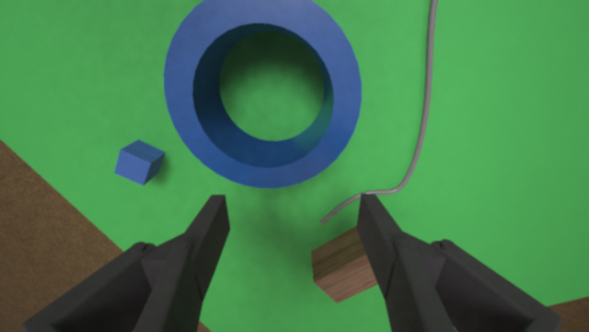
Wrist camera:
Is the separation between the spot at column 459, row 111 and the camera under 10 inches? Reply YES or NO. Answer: YES.
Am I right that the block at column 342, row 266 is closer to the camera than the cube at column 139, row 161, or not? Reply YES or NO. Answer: NO.
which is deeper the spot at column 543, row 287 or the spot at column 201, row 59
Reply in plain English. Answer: The farther one is the spot at column 543, row 287.
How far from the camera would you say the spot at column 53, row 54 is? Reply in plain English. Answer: Roughly 6.2 inches.
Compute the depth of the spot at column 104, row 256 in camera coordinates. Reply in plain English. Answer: 48.4 inches from the camera.
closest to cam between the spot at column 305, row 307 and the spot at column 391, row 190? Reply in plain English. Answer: The spot at column 391, row 190 sits closer.
